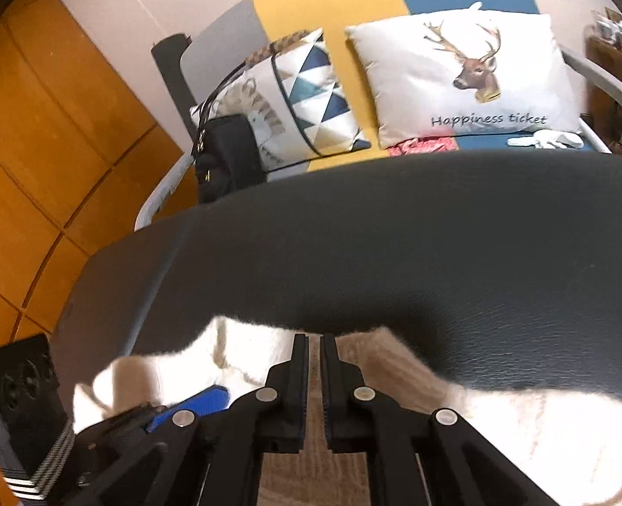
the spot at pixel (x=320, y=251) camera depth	18.9 cm.
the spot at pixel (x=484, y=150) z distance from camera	17.7 cm.
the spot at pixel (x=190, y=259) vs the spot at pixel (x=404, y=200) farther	The spot at pixel (x=190, y=259).
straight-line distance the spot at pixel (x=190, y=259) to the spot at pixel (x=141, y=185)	113.3 cm.
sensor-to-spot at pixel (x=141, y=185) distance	109.8 cm.
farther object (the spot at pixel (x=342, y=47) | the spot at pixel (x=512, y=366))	The spot at pixel (x=342, y=47).
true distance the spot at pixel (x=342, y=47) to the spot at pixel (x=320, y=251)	62.6 cm.
